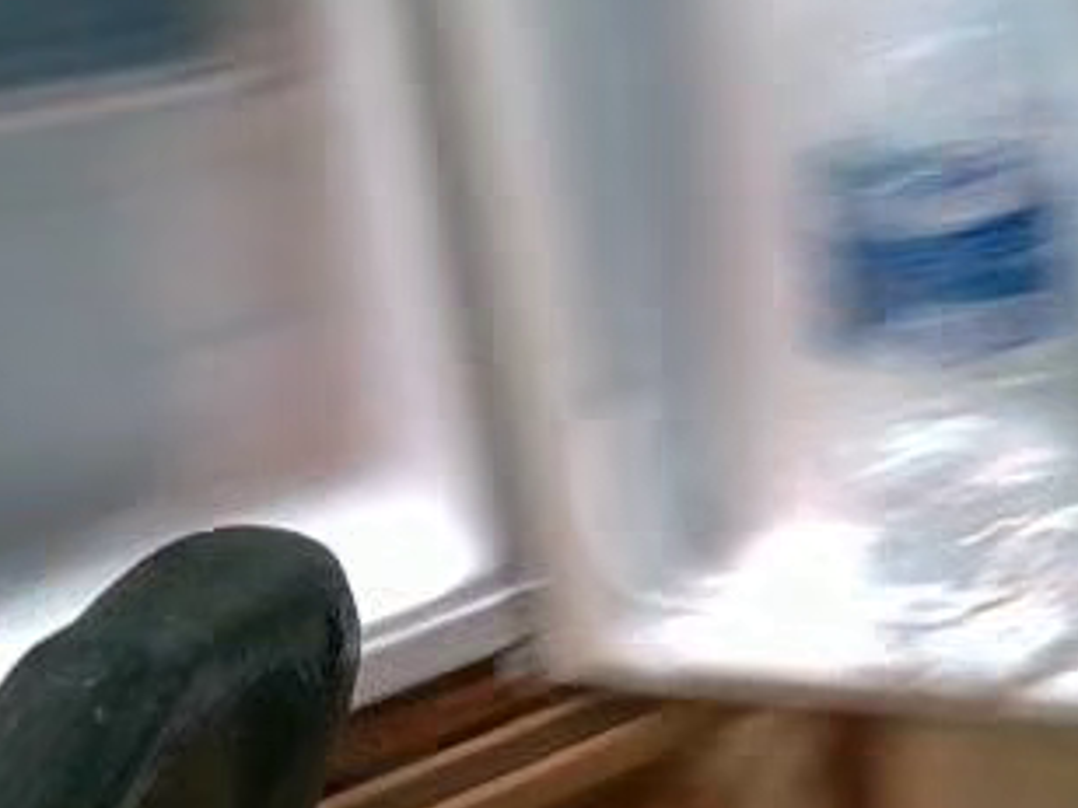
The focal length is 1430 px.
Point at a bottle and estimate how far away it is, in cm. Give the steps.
Location: (953, 327)
Opposite edges: (823, 267), (1067, 247)
Size in the image = sqrt((1067 - 823)^2 + (267 - 247)^2) = 245 px
Physical size ≈ 6.0 cm
Distance = focal length * physical size / size in the image = 1430 * 6.0 / 245 = 35.0 cm
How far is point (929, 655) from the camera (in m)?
0.377
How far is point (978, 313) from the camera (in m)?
0.359
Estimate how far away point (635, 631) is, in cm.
45.2
